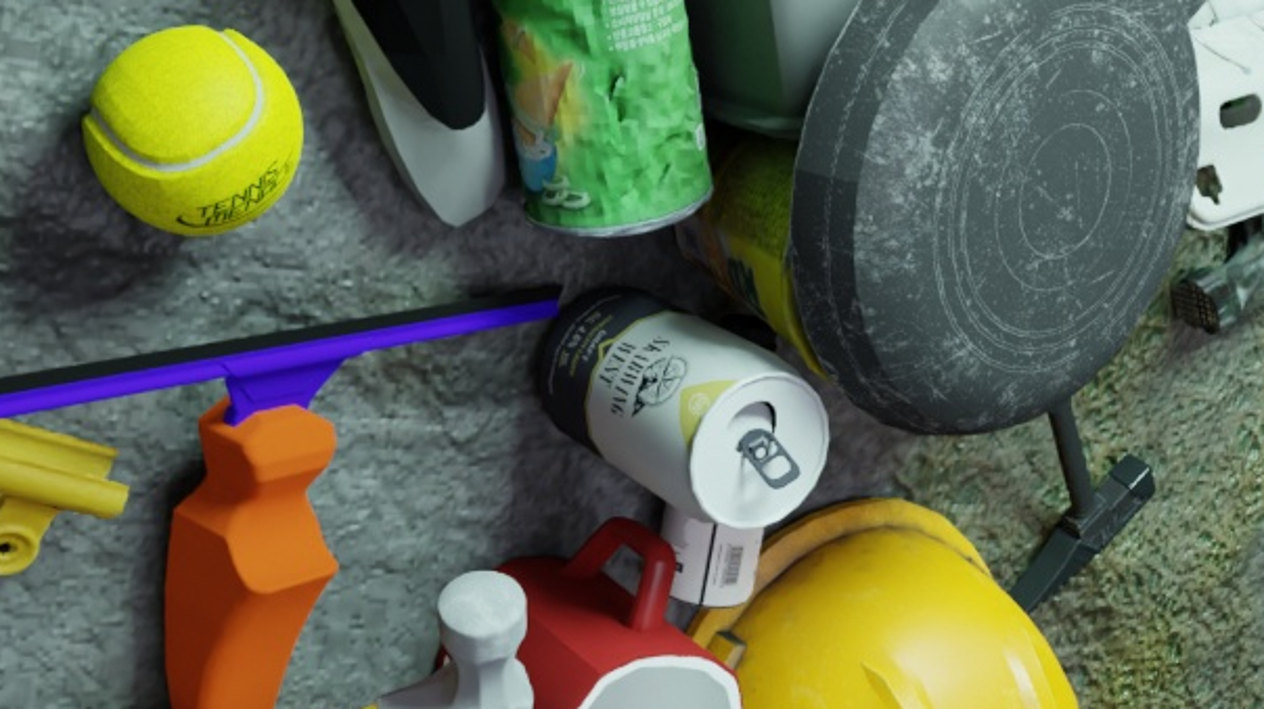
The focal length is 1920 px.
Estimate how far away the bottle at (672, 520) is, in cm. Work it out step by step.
Opposite edges: (737, 315), (683, 627)
Physical size ≈ 12.8 cm
Size in the image = √((737 - 683)² + (627 - 315)²) = 317 px
Depth = focal length · physical size / size in the image = 1920 · 12.8 / 317 = 77.5 cm
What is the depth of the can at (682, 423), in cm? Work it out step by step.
Opposite edges: (541, 340), (819, 479)
Physical size ≈ 11.4 cm
Size in the image = √((819 - 541)² + (479 - 340)²) = 311 px
Depth = focal length · physical size / size in the image = 1920 · 11.4 / 311 = 70.4 cm
